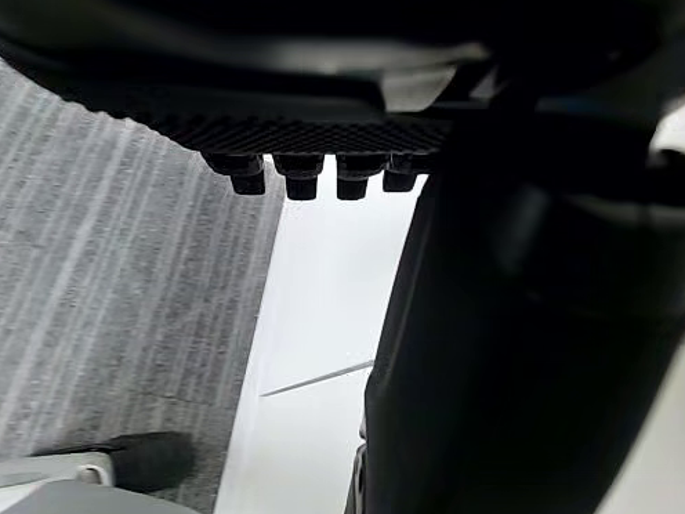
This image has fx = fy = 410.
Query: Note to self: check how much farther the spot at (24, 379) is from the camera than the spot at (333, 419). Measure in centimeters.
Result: 18.3 centimetres
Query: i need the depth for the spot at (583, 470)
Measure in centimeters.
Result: 5.2 centimetres
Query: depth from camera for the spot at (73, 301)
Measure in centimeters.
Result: 56.7 centimetres
